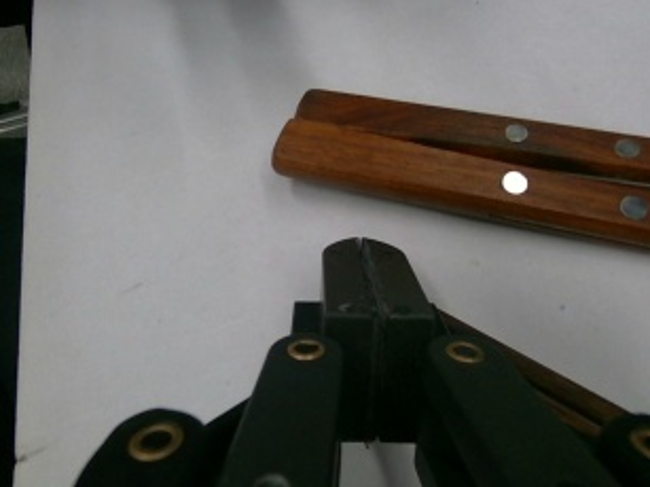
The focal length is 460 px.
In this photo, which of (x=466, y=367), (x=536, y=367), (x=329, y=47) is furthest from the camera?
(x=329, y=47)

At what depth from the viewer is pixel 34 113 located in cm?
15.9

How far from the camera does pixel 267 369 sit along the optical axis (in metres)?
0.06

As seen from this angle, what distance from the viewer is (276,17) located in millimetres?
173

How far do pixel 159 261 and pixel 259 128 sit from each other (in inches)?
2.06

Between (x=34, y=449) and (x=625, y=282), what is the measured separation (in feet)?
0.47

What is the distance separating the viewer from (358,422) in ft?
0.25

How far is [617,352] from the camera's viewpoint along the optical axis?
0.335 ft

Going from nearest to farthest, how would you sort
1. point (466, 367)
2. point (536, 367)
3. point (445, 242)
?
point (466, 367), point (536, 367), point (445, 242)

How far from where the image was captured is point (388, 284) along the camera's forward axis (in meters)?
0.08

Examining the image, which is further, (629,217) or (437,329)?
(629,217)

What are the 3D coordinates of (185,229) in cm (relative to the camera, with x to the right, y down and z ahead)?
(-4.0, -0.4, 12.9)

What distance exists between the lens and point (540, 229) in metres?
0.12

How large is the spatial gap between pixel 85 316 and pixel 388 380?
85 millimetres

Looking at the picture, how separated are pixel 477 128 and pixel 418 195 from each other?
0.03 meters

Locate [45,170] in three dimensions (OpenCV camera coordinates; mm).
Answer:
(-90, -24, 146)

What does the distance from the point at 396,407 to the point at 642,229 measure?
0.07 meters

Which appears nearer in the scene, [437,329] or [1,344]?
[437,329]

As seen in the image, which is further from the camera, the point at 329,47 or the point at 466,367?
the point at 329,47

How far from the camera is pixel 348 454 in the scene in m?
0.08

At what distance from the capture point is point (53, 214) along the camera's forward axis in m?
0.14

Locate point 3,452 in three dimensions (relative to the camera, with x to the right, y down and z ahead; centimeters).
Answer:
(-13.1, 8.5, 18.3)

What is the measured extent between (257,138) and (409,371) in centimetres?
9.4
